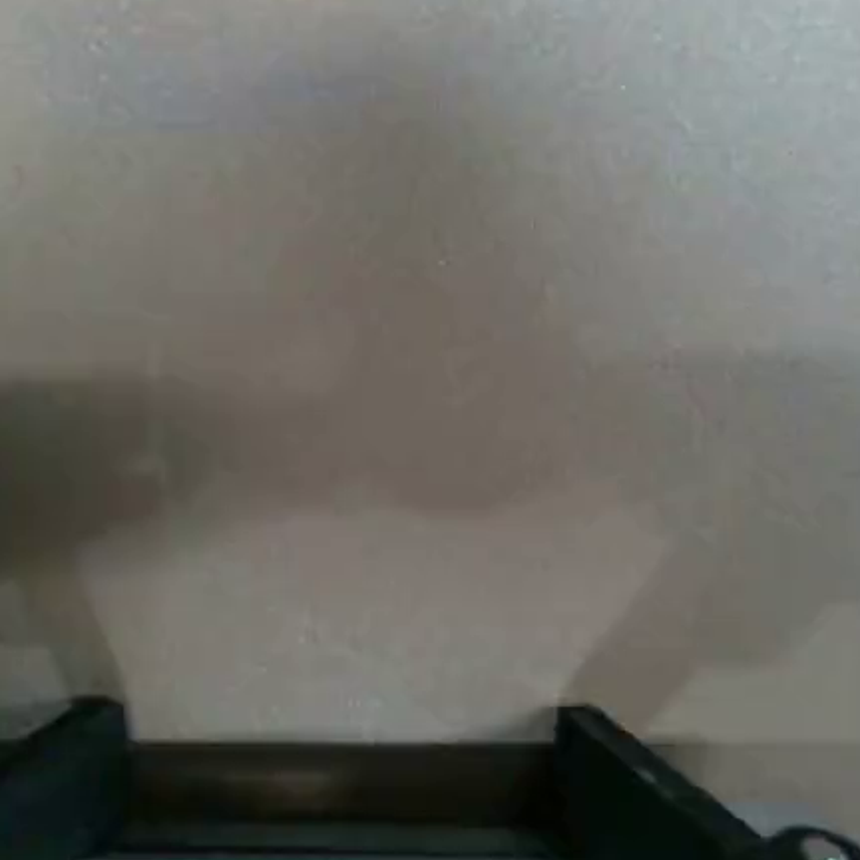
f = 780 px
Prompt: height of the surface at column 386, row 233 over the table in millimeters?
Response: 0 millimeters.

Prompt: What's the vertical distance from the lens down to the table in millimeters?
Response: 111 millimeters.

